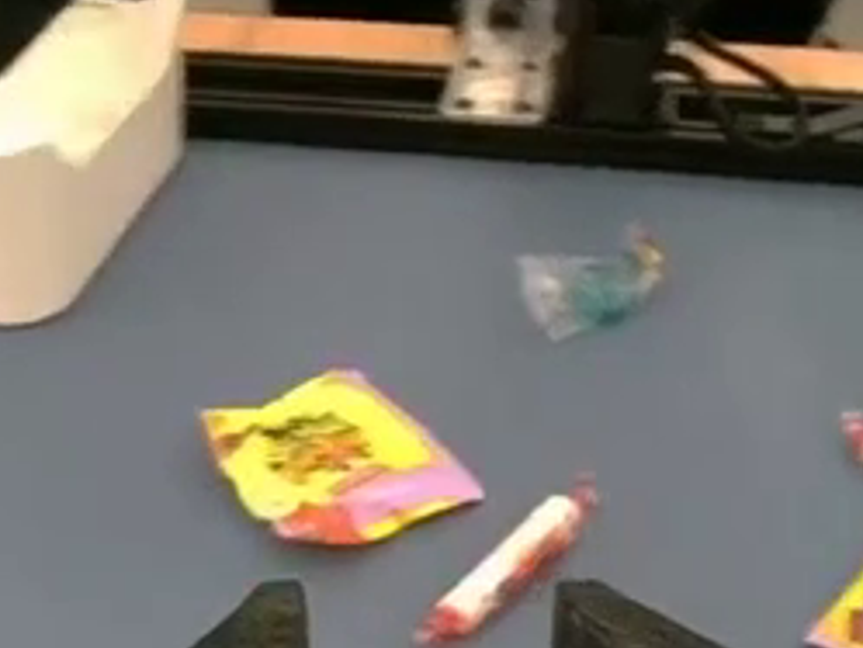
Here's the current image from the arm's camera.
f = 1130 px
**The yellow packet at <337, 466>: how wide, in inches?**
2.8 in

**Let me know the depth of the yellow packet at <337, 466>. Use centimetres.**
38.1 cm

